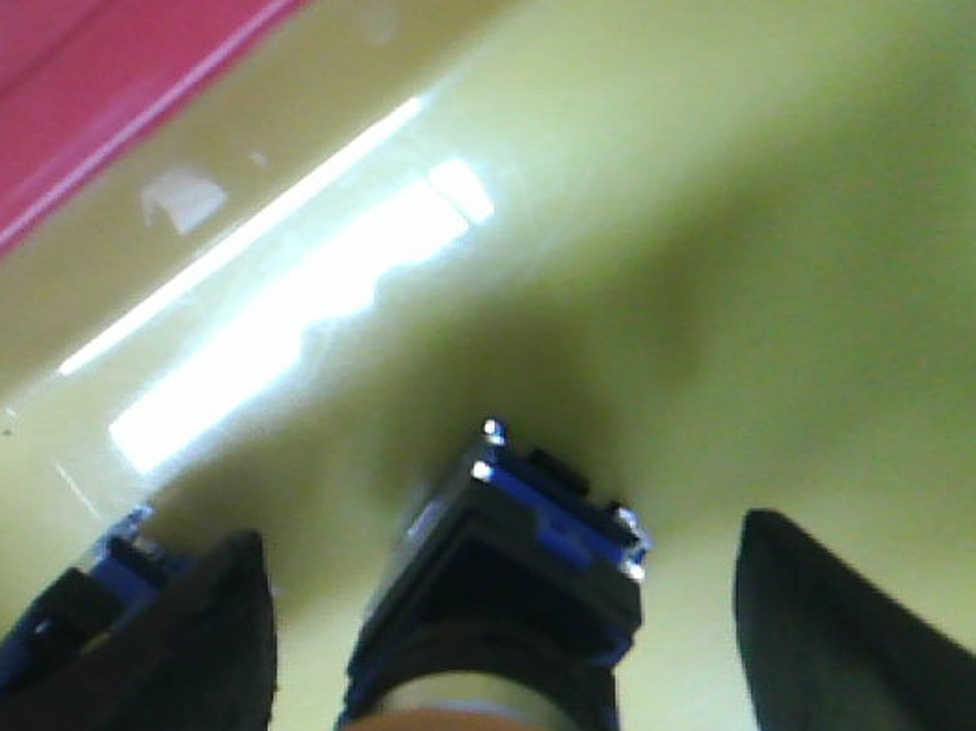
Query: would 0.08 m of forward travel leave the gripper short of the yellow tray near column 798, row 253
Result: Nope
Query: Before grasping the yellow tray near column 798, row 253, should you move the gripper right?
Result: Yep
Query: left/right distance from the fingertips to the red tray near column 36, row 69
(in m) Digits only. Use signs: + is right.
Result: -0.074
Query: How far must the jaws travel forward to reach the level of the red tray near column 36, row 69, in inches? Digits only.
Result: 1.9
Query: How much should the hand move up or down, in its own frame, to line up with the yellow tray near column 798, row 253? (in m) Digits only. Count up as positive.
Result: 0.034
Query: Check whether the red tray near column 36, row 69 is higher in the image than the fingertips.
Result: Yep
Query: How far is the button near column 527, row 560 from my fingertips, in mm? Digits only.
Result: 5
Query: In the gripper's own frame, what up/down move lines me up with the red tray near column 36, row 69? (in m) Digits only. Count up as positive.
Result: 0.060
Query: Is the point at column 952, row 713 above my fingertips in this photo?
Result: Nope
